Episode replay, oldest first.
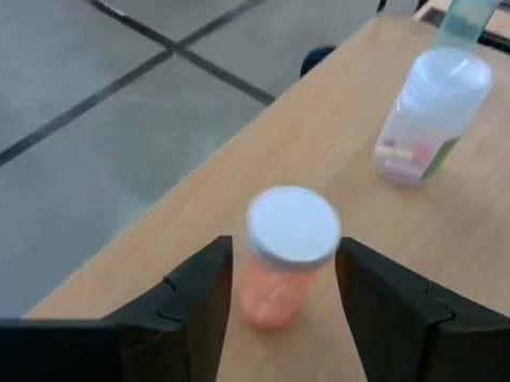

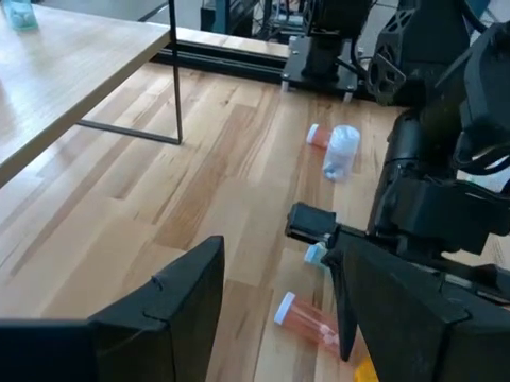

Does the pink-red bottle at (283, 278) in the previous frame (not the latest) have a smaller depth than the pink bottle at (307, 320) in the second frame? yes
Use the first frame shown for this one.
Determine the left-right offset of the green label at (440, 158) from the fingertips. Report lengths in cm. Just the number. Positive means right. 7.7
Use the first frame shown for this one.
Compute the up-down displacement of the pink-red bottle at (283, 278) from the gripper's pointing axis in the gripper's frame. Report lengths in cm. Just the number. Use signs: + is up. -0.2
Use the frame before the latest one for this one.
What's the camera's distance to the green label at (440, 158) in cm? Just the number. 16.6
